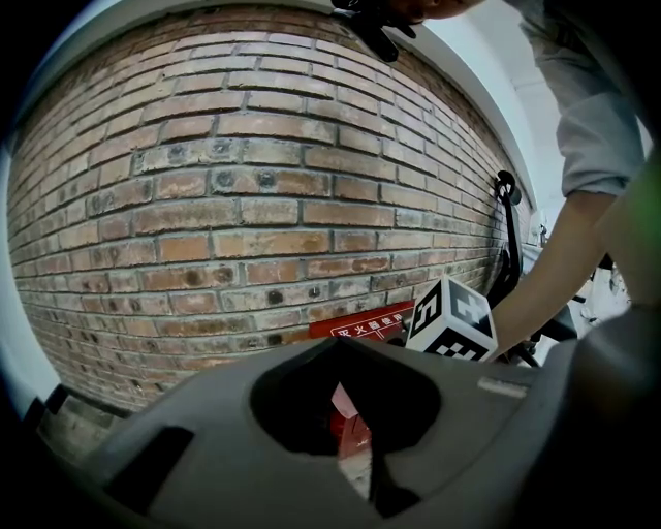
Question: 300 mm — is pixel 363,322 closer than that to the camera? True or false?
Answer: false

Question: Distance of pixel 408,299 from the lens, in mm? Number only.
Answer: 493

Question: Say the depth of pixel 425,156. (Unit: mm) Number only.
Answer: 382

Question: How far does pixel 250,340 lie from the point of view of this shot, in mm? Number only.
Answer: 325

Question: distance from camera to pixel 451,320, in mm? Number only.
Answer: 100

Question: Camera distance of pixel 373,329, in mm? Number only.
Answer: 338

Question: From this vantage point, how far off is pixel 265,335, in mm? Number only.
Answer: 337

